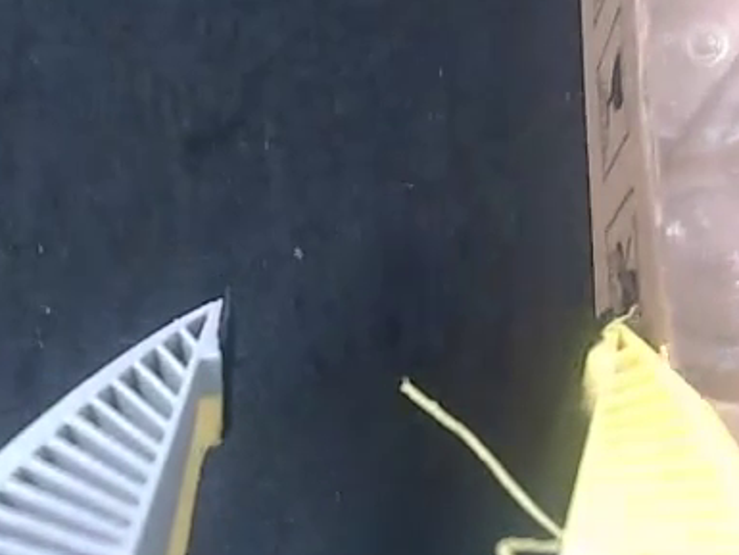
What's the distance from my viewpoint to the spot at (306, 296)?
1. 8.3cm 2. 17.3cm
2.
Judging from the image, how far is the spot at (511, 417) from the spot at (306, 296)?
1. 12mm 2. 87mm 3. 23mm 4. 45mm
4.
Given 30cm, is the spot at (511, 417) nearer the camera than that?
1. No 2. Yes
2.
